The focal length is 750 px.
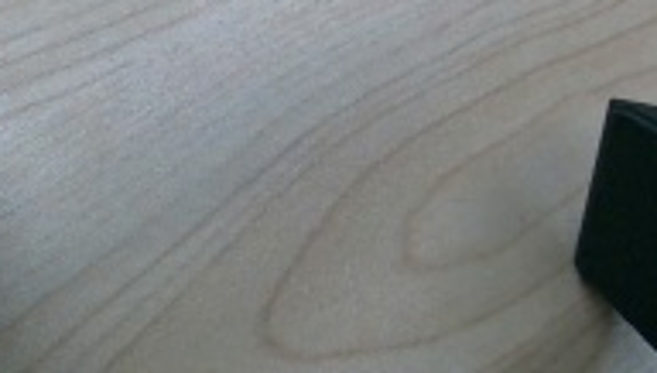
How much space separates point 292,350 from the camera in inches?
4.15

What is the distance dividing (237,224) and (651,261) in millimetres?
53

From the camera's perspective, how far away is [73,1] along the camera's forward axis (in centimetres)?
11.9

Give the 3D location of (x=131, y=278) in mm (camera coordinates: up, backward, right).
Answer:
(-13, -105, -28)

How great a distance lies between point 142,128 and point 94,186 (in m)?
0.012

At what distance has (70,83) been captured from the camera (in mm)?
114

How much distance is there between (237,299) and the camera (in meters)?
0.106

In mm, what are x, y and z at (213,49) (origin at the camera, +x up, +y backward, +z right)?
(23, -120, -19)

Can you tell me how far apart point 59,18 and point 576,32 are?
87 mm

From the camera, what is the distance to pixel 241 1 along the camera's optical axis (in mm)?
125

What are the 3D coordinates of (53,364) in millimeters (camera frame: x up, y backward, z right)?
(-25, -98, -38)

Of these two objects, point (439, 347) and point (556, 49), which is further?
point (556, 49)

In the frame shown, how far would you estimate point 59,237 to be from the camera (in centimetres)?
10.5

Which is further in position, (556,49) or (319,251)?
(556,49)

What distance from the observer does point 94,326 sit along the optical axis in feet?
0.332

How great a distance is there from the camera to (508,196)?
0.394 feet

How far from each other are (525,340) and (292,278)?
0.109 ft

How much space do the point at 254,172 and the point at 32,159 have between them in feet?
0.112

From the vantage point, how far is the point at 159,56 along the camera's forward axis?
0.118 metres

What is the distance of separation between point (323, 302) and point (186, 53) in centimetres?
4.5
